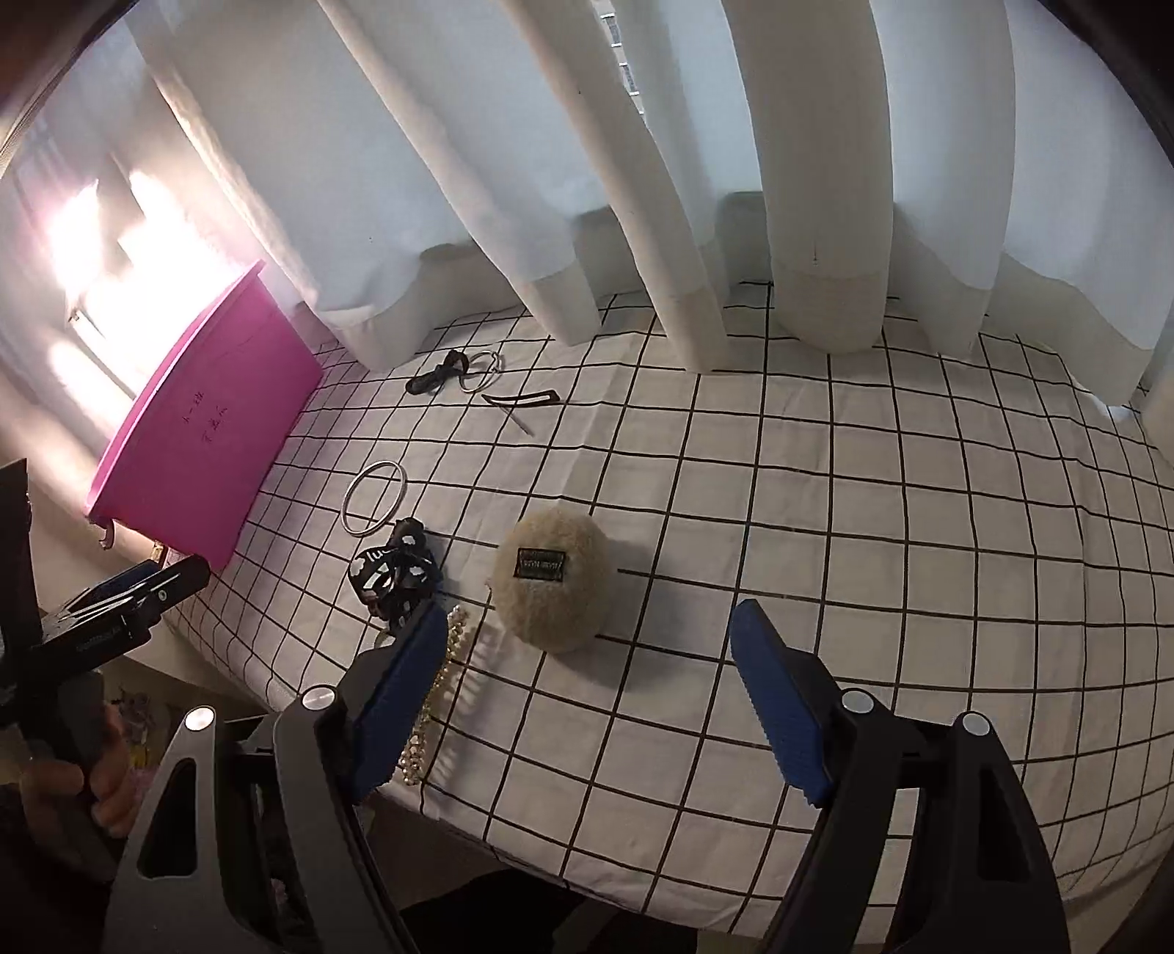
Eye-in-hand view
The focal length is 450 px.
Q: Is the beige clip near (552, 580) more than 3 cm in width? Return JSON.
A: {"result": true}
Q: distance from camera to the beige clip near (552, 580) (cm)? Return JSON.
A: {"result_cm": 22}
